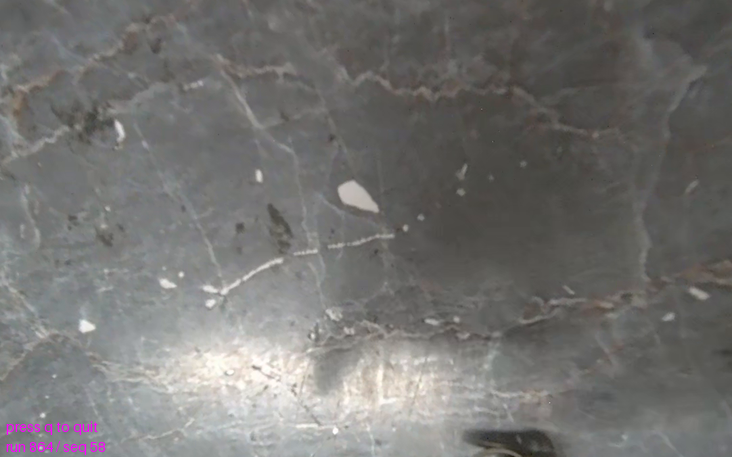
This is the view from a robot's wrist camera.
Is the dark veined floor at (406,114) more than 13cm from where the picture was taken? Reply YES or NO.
NO
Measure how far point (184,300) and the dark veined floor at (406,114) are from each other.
6.6cm
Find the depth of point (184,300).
11.2cm
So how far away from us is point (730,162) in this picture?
8.5cm
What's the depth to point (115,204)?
10.8cm
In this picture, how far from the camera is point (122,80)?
10.0cm
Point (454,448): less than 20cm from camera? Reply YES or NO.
YES
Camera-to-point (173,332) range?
11.5cm
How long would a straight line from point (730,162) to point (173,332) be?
12.7cm
